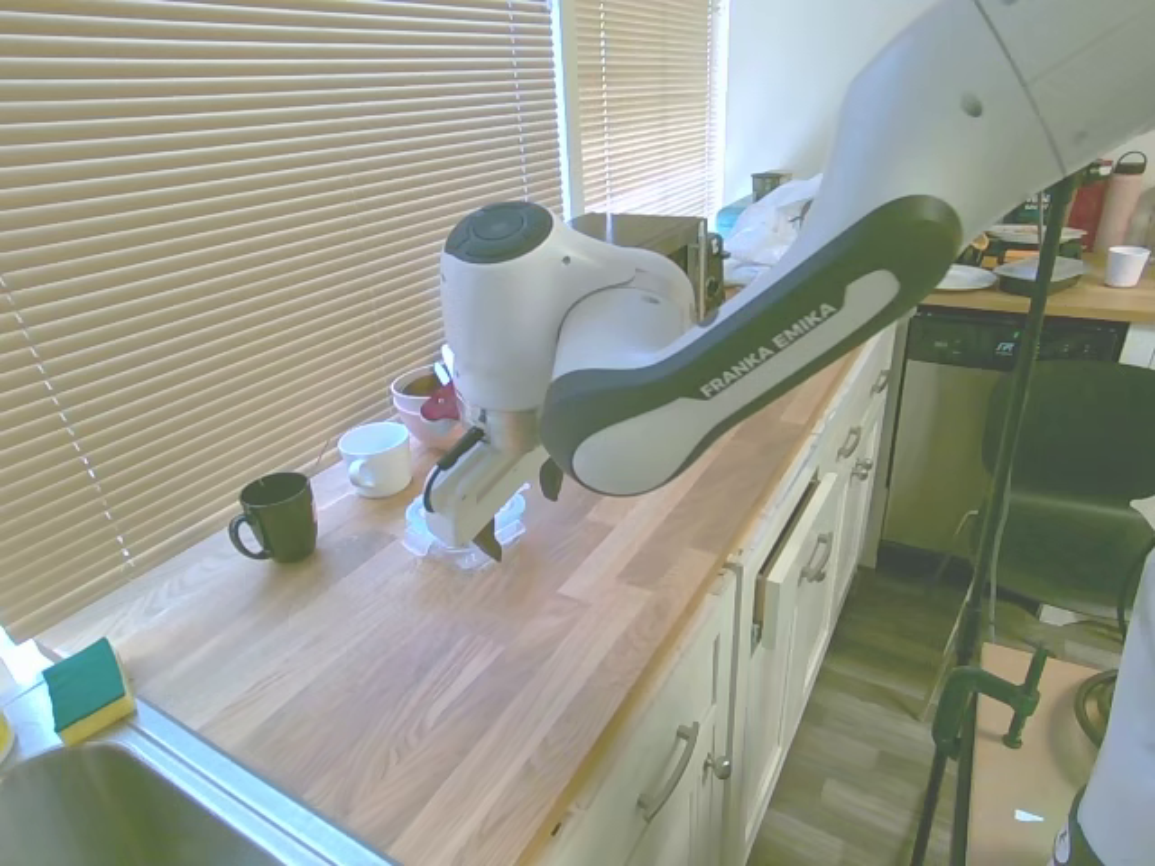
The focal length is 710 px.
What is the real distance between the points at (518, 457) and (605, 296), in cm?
18.8
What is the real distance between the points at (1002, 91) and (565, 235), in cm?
24.6
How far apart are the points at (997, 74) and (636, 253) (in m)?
0.23
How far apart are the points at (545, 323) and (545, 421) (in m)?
0.08
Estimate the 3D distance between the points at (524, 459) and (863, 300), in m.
0.33
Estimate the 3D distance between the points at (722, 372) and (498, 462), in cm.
24.4
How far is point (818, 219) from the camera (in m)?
0.36
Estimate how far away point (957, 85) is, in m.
0.33
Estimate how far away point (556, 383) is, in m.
0.45
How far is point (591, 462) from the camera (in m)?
0.43
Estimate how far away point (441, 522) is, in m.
0.58
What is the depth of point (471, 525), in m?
0.59
